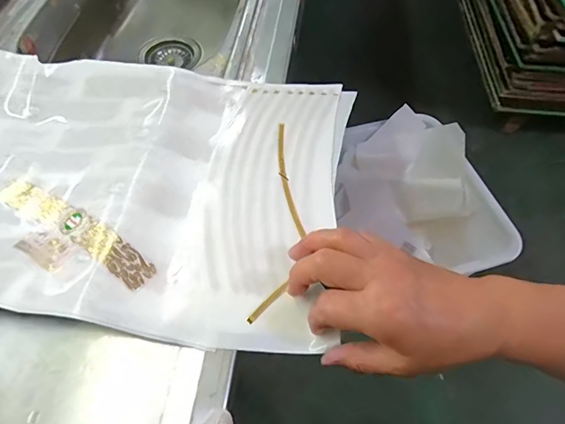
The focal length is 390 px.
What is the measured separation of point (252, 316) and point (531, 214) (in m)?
1.204

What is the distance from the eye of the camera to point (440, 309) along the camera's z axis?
0.805 ft

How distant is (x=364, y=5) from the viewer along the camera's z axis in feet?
5.509

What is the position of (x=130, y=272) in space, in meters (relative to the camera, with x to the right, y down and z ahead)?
(-0.122, 0.049, 0.310)

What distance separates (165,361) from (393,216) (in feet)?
2.671

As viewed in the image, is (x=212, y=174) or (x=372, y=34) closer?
(x=212, y=174)

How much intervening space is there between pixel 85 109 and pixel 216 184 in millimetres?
186

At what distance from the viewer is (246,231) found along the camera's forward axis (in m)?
0.331

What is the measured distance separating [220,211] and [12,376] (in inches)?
7.82

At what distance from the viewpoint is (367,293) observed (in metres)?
0.249

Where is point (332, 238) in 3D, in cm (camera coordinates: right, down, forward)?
(3.6, 1.9, 27.8)

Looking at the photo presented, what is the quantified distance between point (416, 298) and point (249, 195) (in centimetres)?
17.2

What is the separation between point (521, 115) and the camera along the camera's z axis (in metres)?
1.316

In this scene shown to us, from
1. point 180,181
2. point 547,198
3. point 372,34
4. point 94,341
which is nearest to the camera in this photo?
point 94,341

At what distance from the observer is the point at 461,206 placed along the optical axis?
915 millimetres

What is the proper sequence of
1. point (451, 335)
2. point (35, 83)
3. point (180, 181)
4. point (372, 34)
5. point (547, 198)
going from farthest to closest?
point (372, 34) > point (547, 198) > point (35, 83) > point (180, 181) > point (451, 335)

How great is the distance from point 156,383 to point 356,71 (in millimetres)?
1076

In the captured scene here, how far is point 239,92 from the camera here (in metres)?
0.430

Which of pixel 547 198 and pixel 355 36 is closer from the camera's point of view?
pixel 547 198

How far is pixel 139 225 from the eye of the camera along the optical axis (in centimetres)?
33.0

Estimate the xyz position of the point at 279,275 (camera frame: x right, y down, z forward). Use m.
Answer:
(-0.002, 0.051, 0.309)

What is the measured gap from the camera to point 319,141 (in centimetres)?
38.6

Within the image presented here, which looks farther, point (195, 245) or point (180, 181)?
point (180, 181)
